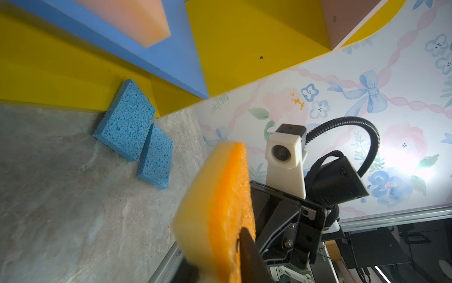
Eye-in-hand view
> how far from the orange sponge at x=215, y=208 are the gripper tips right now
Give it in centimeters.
Around 3.8 cm to the orange sponge at x=215, y=208.
